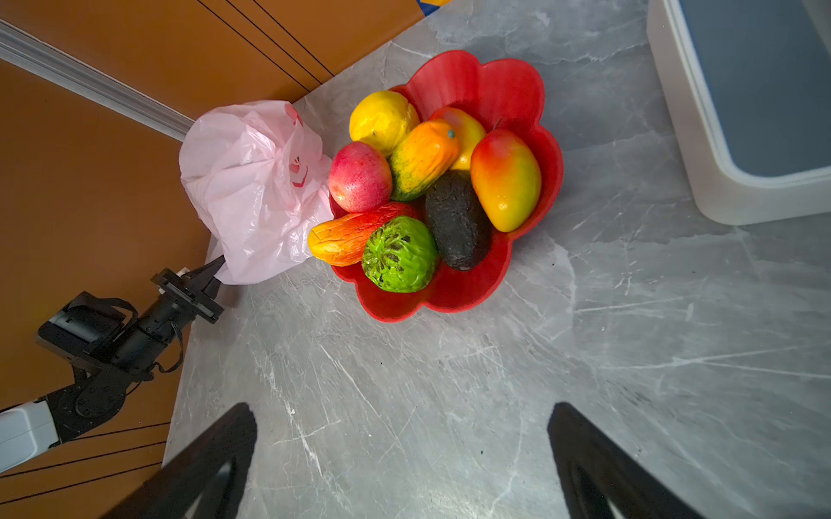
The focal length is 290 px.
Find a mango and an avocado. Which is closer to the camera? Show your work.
Mango: at (506, 177), depth ≈ 21.3 cm
Avocado: at (460, 224), depth ≈ 24.4 cm
Comparison: 21.3 < 24.4
Answer: mango
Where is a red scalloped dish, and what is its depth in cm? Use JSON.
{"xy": [497, 91], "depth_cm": 26.8}
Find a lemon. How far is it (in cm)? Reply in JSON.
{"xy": [385, 117], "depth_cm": 28.4}
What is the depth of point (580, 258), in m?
0.231
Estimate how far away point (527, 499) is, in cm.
21.7
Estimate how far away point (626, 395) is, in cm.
19.7
